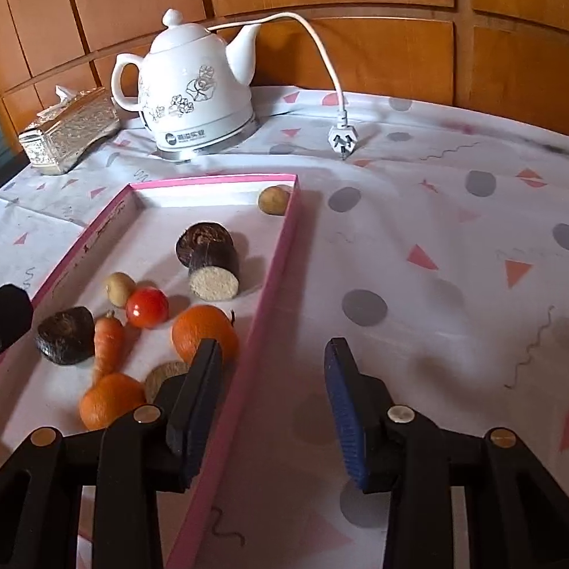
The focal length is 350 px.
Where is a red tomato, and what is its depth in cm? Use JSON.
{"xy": [148, 306], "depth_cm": 22.4}
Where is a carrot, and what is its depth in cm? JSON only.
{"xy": [109, 332], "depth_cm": 21.3}
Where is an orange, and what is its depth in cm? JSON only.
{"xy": [201, 322], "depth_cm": 18.5}
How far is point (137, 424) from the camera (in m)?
0.073
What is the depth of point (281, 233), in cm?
24.5
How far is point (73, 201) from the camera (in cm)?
42.4
